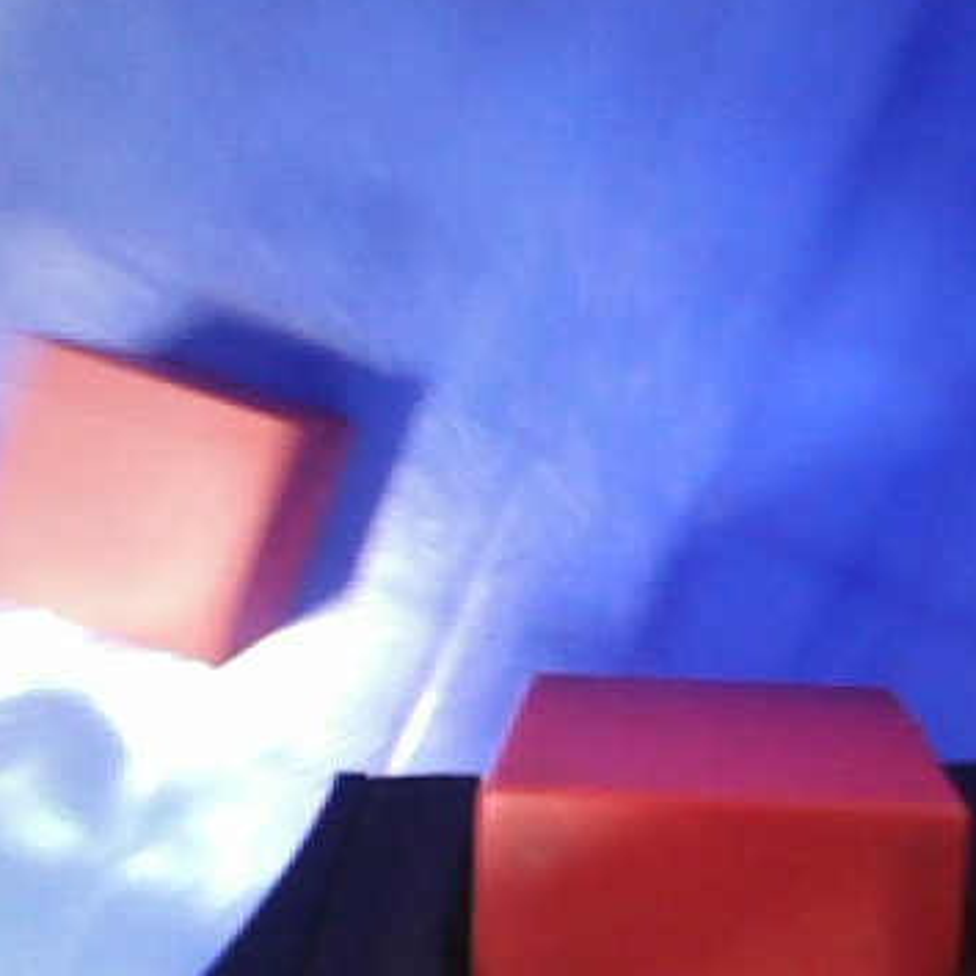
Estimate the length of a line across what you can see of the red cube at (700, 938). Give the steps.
Actual span ≈ 3.4 cm
Opposite edges: (475, 938), (960, 938)
Span in the image = 960 - 475 = 485 px
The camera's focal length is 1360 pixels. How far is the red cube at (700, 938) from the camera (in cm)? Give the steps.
Distance from the camera = focal length × actual span / span in the image = 1360 × 3.4 / 485 = 9.5 cm
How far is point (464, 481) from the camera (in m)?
0.23
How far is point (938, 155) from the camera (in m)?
0.23
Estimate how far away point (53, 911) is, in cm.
22.4
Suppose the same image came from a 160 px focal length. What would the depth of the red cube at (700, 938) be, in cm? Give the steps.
Distance from the camera = focal length × actual span / span in the image = 160 × 3.4 / 485 = 1.1 cm
